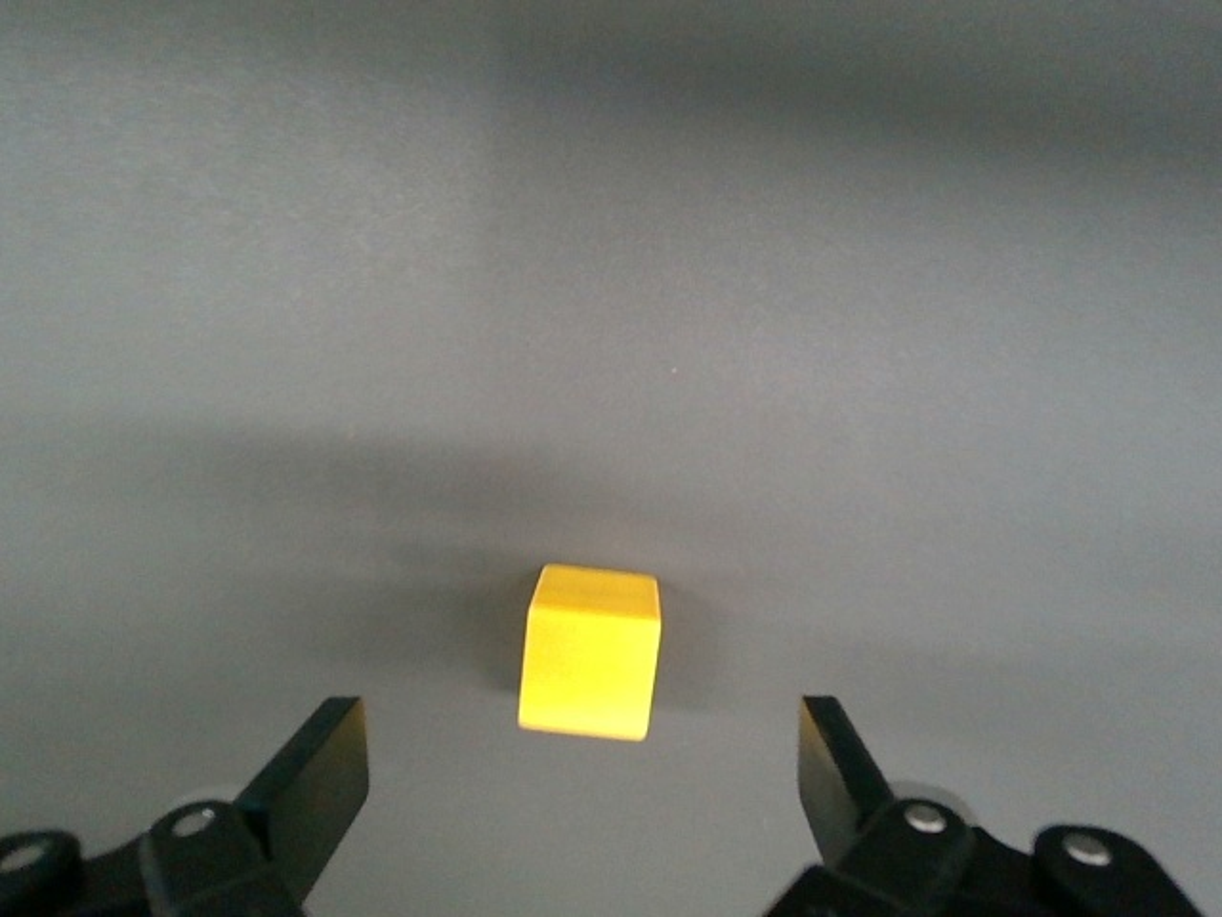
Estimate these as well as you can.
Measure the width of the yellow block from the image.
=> From the image, the width of the yellow block is estimated at 5 centimetres.
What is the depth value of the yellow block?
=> Measured from the camera, the yellow block is 27 centimetres away.
